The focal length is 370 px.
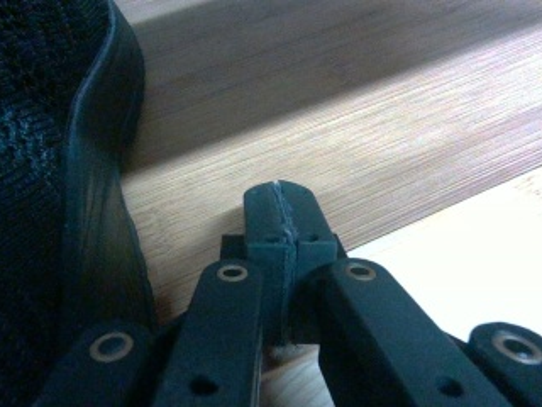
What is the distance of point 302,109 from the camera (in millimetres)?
140

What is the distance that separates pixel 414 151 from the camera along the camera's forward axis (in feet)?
0.421

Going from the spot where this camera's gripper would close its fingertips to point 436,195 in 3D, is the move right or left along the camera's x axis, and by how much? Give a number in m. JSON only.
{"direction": "right", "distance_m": 0.051}

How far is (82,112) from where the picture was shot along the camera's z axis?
3.97 inches

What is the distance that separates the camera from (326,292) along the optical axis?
0.226 ft

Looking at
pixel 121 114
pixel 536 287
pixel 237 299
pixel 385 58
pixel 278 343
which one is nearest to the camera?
pixel 237 299

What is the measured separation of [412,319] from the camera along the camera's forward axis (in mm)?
56

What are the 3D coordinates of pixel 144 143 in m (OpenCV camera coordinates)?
(-0.047, -0.023, 0.134)

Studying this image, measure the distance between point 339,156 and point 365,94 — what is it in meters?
0.033

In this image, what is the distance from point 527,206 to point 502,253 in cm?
1.9

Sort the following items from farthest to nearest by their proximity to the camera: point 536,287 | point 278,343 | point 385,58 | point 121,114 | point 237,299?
point 385,58
point 121,114
point 536,287
point 278,343
point 237,299

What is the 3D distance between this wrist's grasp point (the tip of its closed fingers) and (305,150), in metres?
0.032

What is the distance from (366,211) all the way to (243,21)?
113 mm

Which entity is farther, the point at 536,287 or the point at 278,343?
the point at 536,287

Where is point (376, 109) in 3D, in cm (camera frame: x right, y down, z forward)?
(3.9, -3.5, 13.9)

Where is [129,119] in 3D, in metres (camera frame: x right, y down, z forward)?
(-0.053, -0.032, 0.134)

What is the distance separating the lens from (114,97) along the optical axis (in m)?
0.121

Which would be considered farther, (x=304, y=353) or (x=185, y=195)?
(x=185, y=195)

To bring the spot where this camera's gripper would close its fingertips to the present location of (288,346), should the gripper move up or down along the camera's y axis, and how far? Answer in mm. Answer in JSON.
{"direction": "down", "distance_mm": 28}

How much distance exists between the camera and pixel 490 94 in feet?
0.464

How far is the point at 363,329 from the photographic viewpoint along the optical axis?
0.054 metres

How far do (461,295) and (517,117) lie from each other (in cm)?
7.2

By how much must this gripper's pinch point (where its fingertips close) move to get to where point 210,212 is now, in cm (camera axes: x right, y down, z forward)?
(-2.0, -0.3, 0.4)

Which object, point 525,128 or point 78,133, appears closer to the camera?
point 78,133

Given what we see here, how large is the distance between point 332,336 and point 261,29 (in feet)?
0.480

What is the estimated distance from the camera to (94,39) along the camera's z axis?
0.384 ft

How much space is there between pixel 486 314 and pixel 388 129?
66 mm
